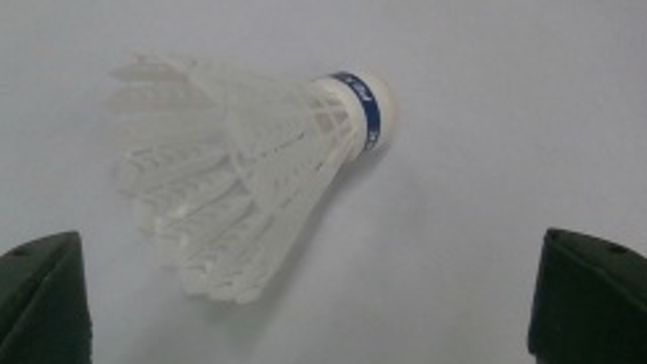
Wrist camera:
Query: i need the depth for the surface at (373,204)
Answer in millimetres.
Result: 182 mm
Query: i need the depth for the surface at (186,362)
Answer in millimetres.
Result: 146 mm
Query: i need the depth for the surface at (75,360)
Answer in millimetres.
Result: 87 mm
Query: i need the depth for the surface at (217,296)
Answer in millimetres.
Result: 149 mm
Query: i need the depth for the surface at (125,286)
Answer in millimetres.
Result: 150 mm
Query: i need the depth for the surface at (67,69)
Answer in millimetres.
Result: 170 mm
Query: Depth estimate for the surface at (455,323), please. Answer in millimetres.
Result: 174 mm
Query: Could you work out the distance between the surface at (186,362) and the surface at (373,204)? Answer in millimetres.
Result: 75 mm
